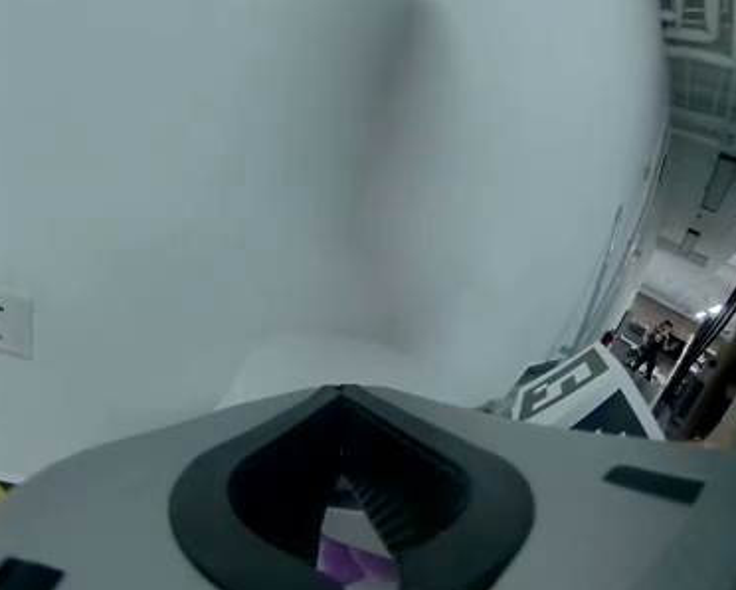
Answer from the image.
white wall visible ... Y.
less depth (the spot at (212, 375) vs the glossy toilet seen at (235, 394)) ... Not found.
